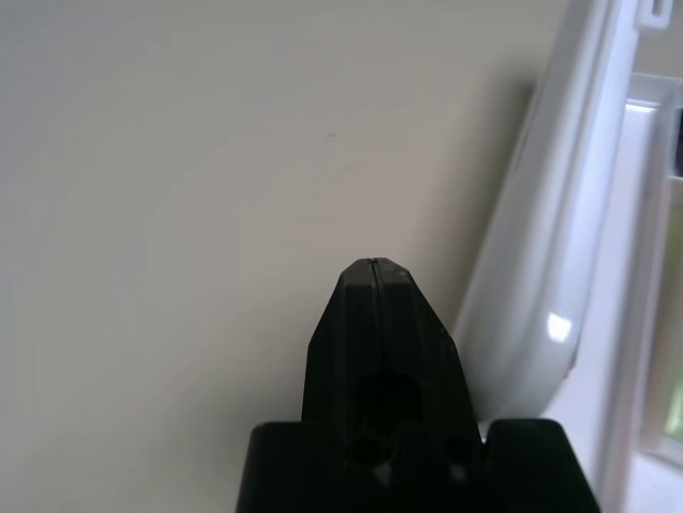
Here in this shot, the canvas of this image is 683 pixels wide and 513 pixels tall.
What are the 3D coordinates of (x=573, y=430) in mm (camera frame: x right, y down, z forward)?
(79, 60, 142)

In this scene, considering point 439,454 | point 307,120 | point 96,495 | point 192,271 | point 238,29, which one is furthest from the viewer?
point 238,29

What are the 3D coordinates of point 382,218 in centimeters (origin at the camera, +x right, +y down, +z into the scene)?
(1.9, -1.7, 19.6)

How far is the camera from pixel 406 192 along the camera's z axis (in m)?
0.20

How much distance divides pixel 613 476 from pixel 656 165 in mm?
139

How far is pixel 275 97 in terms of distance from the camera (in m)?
0.25

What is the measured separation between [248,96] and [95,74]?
11.9 cm

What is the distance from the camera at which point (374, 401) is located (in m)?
0.07

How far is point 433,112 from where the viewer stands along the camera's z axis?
0.752ft

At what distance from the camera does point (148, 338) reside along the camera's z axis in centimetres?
18.0

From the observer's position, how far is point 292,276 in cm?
18.6

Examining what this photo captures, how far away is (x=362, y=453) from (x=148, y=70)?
0.30m

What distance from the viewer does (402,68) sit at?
0.25m

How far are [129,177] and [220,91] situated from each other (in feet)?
0.25

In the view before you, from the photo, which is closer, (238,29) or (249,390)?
(249,390)

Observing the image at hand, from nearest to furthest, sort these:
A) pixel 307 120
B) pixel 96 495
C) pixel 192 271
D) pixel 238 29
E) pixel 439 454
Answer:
pixel 439 454 < pixel 96 495 < pixel 192 271 < pixel 307 120 < pixel 238 29

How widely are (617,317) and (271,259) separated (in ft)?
0.47

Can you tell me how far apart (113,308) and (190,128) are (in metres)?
0.11

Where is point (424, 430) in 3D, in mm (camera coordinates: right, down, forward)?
(12, 26, 62)

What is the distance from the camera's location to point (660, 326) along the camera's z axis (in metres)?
0.15

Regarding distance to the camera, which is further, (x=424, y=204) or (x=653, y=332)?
(x=424, y=204)

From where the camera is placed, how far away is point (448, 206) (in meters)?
0.20

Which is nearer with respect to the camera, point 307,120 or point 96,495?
point 96,495
